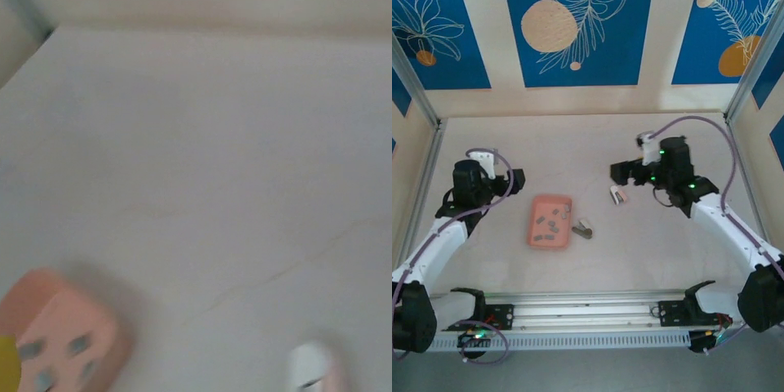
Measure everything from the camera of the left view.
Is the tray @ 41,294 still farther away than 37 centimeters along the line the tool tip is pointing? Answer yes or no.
no
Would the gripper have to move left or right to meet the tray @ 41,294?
left
